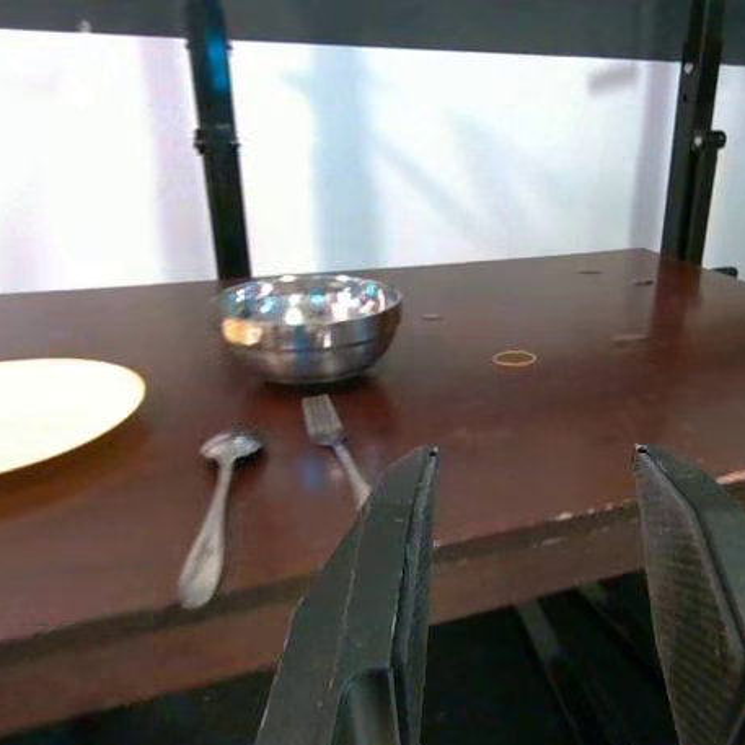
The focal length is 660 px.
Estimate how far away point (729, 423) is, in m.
0.49
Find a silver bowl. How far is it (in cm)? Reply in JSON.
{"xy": [294, 326], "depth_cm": 50.3}
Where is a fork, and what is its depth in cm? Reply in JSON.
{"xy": [323, 423], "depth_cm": 46.6}
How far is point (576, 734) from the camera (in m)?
0.84
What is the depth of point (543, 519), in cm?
37.6
